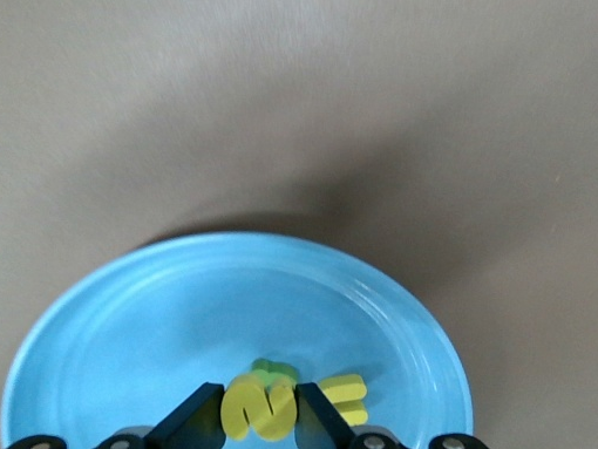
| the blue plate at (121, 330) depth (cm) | 18.5 |
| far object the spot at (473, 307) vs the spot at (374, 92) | spot at (473, 307) |
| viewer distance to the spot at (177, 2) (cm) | 16.0 |
